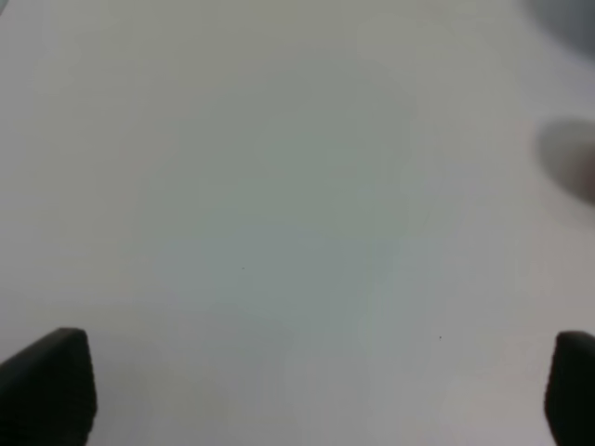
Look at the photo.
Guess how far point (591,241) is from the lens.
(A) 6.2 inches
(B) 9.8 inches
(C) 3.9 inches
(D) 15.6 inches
(D)

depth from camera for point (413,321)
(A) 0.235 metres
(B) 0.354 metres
(B)

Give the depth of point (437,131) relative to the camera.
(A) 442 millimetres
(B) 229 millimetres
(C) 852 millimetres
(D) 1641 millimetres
(A)

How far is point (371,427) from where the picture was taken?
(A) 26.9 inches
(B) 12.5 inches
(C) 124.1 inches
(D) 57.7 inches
(B)

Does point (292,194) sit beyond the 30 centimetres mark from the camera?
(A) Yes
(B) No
(A)

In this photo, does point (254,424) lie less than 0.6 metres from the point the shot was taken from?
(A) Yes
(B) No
(A)

